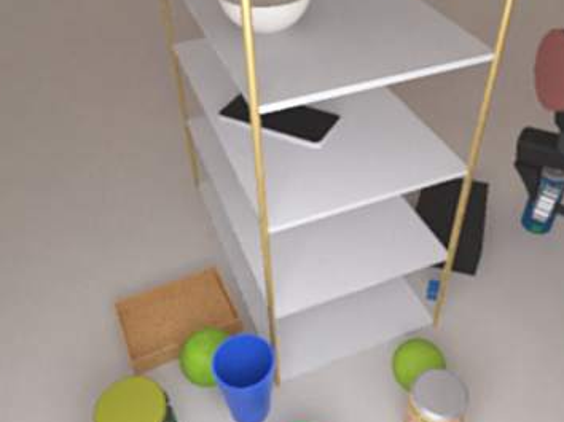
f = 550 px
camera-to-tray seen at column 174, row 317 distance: 882 mm.
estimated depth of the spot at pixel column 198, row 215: 1052 mm.
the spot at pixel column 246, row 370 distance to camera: 762 mm.
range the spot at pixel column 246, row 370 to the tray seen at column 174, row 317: 176 mm.
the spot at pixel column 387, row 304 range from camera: 876 mm.
